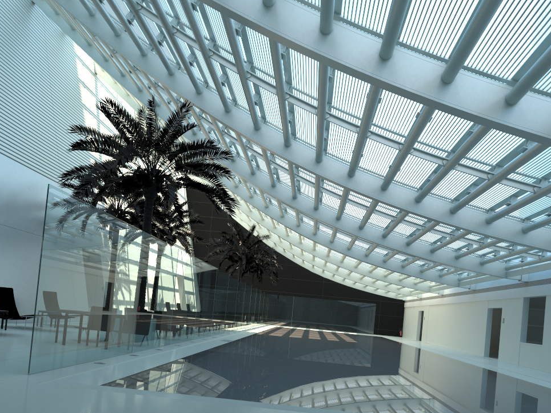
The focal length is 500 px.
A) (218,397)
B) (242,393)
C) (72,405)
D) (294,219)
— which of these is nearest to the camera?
(72,405)

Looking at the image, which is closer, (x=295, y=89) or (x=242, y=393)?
(x=242, y=393)

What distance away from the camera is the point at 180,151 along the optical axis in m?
13.2

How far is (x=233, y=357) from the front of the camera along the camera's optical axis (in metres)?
11.8

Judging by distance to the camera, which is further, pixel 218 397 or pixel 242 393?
pixel 242 393

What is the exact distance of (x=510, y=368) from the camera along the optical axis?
1606 cm

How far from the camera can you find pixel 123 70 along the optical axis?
19697 millimetres

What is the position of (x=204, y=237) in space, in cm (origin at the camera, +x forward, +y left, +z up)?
(4533, 643, -285)

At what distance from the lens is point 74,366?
7.69m

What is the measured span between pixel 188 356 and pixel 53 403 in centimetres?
640

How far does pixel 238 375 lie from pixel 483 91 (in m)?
6.06

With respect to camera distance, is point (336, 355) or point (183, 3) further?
point (336, 355)

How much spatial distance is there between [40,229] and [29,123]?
13.6ft

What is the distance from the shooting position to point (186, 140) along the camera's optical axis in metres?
25.3

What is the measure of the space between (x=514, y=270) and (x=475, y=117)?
12.5 metres

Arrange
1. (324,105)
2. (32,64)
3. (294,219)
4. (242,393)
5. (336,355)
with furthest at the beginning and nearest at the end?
(294,219) > (32,64) > (336,355) > (324,105) > (242,393)

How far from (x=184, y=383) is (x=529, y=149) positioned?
687 cm

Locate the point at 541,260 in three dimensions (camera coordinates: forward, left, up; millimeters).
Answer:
(15924, -8551, -1714)

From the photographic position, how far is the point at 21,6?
21520 millimetres

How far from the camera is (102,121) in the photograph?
28126 mm

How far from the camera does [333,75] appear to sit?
988cm

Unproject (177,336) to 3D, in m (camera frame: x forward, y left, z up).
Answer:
(13.93, 2.83, -3.71)

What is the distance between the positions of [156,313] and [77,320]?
4112 mm
